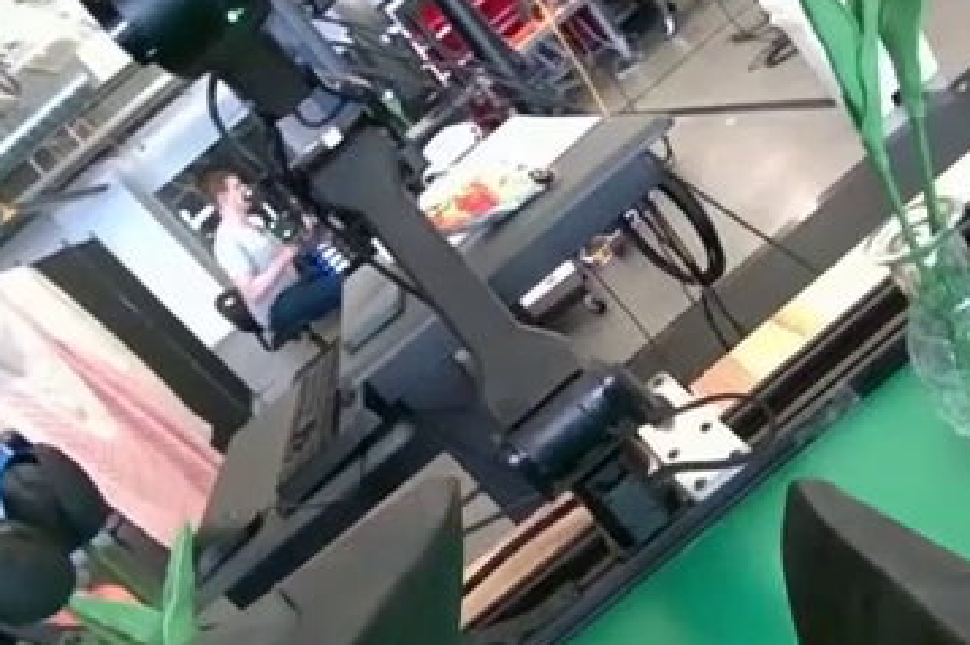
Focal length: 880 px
Query: how far is the broad leaf at x=125, y=621 off the gripper centerline, left or right? Answer in centimeters.
Result: left by 19.0
Query: how far ahead along the gripper direction is the broad leaf at x=125, y=621
Answer in centimeters. Number only.
Result: 21.5
